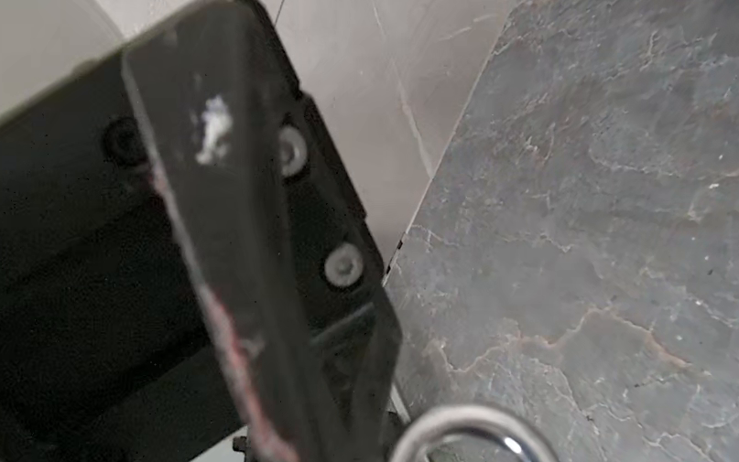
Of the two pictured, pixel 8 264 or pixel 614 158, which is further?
pixel 614 158

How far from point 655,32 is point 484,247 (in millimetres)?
179

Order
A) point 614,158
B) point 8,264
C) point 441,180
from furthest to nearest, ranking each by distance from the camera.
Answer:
point 441,180, point 614,158, point 8,264

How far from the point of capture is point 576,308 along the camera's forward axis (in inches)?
15.11

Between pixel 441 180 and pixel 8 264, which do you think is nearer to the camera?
pixel 8 264

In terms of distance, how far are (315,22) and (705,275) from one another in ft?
1.44

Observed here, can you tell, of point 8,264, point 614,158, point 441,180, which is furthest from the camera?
point 441,180

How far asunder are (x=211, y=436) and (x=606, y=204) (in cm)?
33.3

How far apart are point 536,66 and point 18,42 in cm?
46.2

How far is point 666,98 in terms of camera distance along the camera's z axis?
14.91 inches

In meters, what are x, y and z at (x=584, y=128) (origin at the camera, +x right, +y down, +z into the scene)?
(0.147, -0.062, 0.437)

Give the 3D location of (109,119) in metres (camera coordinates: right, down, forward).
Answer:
(-0.039, -0.015, 0.095)

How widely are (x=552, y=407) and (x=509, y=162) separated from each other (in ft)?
0.67

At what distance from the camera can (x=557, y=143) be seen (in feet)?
1.51

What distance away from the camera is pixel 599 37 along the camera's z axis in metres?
0.46

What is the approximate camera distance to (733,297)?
29.3 cm

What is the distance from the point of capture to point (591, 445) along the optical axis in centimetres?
33.7

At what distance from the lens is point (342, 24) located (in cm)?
63.6

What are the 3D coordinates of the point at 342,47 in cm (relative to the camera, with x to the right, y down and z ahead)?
(-2.7, -16.3, 64.3)

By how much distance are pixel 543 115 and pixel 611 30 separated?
0.07 m

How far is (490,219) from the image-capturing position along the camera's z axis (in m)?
0.50

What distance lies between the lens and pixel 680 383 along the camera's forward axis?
11.83 inches
